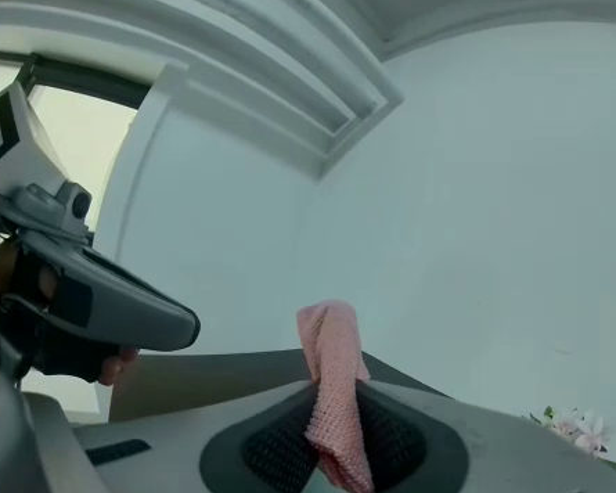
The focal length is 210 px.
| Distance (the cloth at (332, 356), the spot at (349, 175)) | 47.2 inches |
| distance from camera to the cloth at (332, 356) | 3.9 inches |
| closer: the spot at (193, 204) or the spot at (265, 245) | the spot at (193, 204) |
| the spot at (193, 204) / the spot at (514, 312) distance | 53.0 inches |
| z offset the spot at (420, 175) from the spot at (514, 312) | 15.6 inches |
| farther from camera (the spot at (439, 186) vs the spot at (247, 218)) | the spot at (247, 218) |
